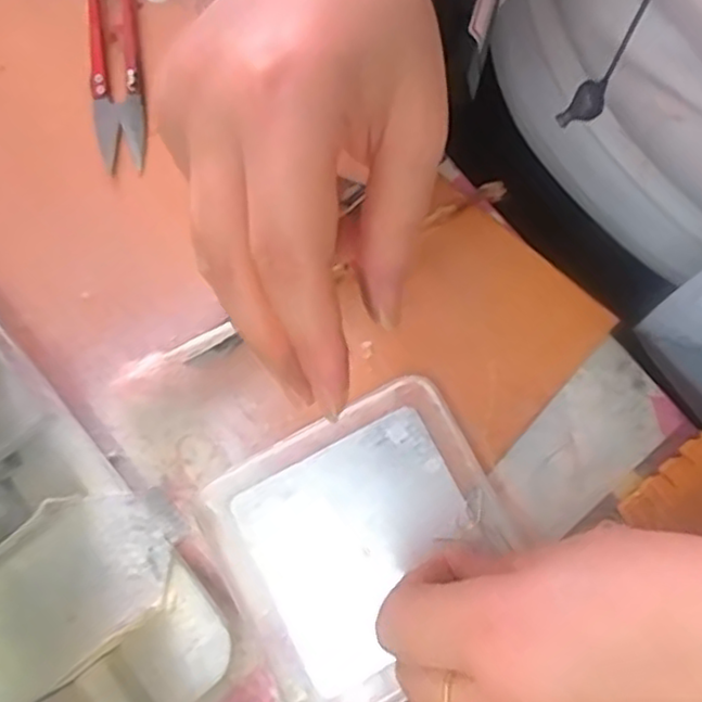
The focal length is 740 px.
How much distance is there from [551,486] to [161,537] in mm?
153

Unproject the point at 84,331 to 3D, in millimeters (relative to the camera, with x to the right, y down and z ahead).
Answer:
(-113, -8, 319)

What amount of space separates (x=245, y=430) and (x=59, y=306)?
9.7cm

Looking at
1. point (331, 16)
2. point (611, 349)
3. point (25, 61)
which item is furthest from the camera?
point (25, 61)

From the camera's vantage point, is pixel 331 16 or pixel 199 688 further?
pixel 199 688

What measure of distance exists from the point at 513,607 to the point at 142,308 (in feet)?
0.647

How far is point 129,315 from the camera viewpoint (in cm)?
31.9

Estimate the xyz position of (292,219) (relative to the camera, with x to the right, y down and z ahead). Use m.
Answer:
(-0.015, -0.033, 0.185)

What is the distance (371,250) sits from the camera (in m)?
0.214

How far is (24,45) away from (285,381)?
0.237 metres

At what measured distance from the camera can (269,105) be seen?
179 mm

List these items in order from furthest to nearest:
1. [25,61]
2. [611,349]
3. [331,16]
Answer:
[25,61], [611,349], [331,16]

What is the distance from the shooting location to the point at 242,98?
0.593ft

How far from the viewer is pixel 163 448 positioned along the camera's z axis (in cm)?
30.7

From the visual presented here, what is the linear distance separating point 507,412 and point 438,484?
41mm

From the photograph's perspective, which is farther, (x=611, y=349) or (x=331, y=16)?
(x=611, y=349)

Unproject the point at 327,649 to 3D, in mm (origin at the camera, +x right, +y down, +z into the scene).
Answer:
(-9, 115, 288)

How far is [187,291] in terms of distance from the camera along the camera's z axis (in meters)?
0.318

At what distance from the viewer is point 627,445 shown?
0.297 meters

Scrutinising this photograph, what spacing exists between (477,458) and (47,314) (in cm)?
19.1

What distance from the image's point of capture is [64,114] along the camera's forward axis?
33.9 cm

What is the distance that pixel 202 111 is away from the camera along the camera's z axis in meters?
0.191

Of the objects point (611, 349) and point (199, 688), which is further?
point (611, 349)
